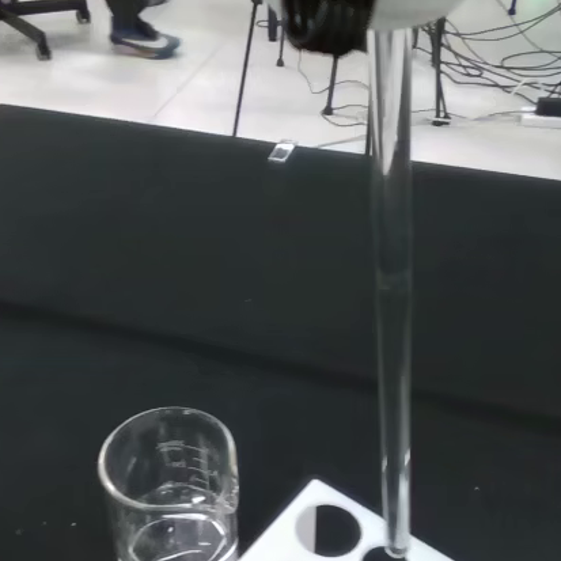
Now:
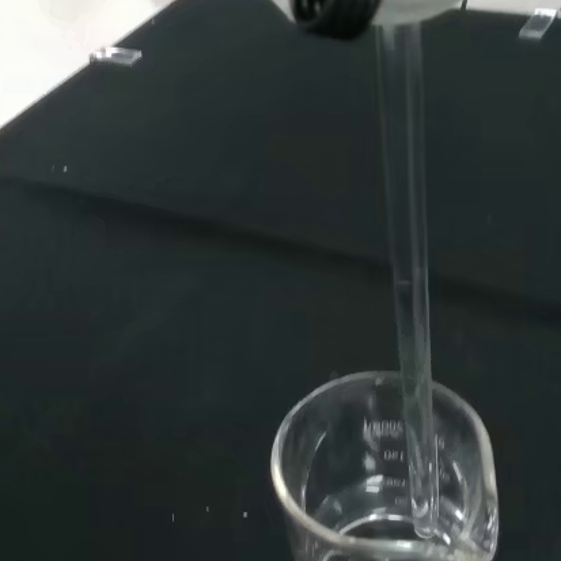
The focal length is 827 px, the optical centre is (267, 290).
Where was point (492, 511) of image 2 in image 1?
[235, 483]
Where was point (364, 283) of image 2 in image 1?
[156, 351]
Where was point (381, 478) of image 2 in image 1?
[170, 481]
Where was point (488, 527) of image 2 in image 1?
[233, 493]
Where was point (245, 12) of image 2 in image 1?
[49, 130]
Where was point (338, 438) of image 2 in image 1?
[141, 453]
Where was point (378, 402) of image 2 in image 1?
[167, 428]
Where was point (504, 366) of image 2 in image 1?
[255, 405]
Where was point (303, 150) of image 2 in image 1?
[105, 248]
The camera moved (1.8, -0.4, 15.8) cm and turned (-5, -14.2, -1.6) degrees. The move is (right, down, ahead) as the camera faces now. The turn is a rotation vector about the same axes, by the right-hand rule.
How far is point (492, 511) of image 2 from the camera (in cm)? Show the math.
In image 1: (235, 483)
Lens distortion: small
Without the rotation = (235, 483) rotated by (5, 14.2, 1.6) degrees = (437, 413)
Parallax in y = 413 - 511 = -98 px
Pixels from centre = 413 - 290 = 123 px
Depth = (focal length × move down - pixels from centre × move ahead) / parallax = (827 × (-0.4) - 123 × 15.8) / (-98) = (-330.8 - 1943.4) / (-98) = -2274.2 / (-98) = 23.2 cm
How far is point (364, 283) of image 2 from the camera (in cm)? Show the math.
In image 1: (156, 351)
Lens distortion: small
Without the rotation = (156, 351) rotated by (5, 14.2, 1.6) degrees = (362, 278)
Parallax in y = 278 - 283 = -5 px, too small to triangulate
Depth ≈ 45.8 cm
